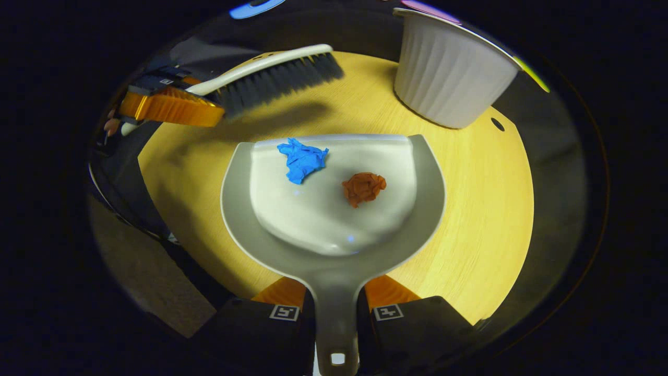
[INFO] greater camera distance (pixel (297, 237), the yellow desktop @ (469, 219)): yellow desktop @ (469, 219)
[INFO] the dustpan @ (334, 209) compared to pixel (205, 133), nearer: dustpan @ (334, 209)
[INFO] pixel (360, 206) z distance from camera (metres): 0.165
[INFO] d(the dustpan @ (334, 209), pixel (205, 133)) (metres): 0.329
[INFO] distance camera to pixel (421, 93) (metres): 0.196
